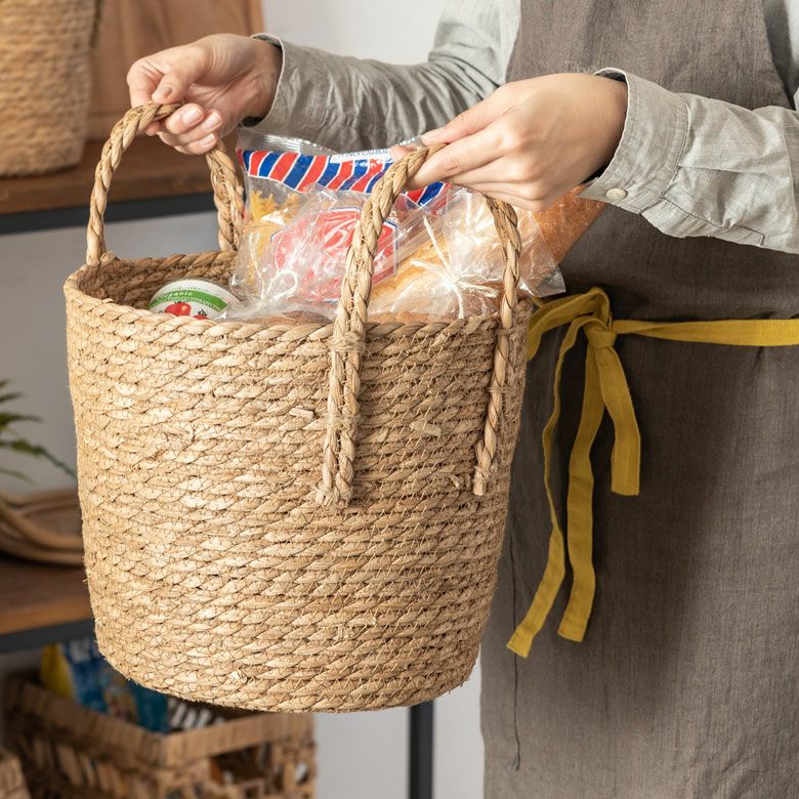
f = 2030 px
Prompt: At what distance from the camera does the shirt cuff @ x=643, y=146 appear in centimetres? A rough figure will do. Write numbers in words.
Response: One hundred forty-two centimetres

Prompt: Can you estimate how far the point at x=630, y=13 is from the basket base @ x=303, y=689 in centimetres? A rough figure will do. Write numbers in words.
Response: Sixty-two centimetres

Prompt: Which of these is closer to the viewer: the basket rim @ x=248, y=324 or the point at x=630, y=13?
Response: The basket rim @ x=248, y=324

